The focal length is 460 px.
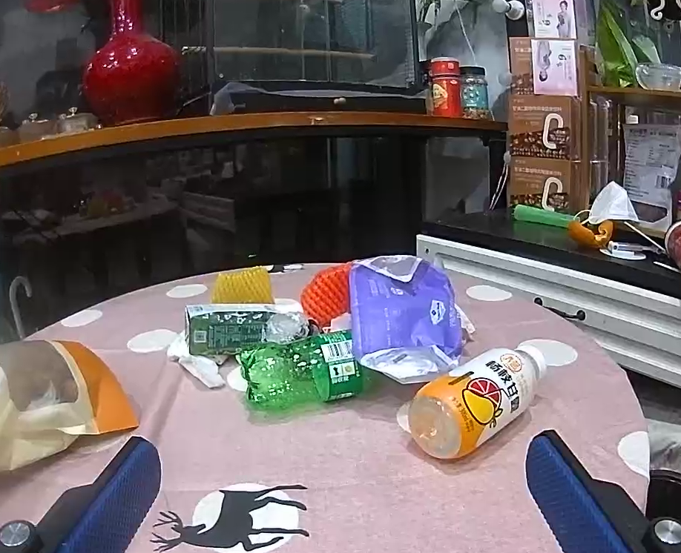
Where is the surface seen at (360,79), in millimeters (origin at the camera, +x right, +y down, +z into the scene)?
(49, -506, 1095)

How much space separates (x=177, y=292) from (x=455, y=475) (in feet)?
1.911

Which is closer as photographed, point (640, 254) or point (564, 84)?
point (640, 254)

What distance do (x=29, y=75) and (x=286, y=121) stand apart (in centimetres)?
237.7

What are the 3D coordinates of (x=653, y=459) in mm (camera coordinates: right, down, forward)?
(555, 313, 616)

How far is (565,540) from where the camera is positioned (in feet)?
0.264

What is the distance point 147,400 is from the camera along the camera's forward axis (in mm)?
410

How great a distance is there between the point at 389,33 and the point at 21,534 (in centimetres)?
132.2

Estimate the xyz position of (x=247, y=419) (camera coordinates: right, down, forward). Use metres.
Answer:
(-0.082, 0.125, 0.383)

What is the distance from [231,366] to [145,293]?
1.135 ft

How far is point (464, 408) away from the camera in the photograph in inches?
11.68

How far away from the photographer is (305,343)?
40.1cm

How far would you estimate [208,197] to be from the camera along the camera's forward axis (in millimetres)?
2030

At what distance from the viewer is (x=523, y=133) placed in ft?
3.458

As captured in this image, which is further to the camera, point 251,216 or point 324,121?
point 251,216

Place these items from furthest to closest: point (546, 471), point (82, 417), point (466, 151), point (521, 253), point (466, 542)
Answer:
point (466, 151)
point (521, 253)
point (82, 417)
point (466, 542)
point (546, 471)

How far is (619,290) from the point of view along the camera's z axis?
677mm

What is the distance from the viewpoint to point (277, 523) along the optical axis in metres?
0.264

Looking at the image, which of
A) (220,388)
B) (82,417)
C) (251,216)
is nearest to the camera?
(82,417)

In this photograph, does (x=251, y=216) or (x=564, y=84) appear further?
(x=251, y=216)

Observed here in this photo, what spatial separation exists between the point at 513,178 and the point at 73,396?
1096mm

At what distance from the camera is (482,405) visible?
0.303m

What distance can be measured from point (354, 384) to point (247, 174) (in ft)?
6.107
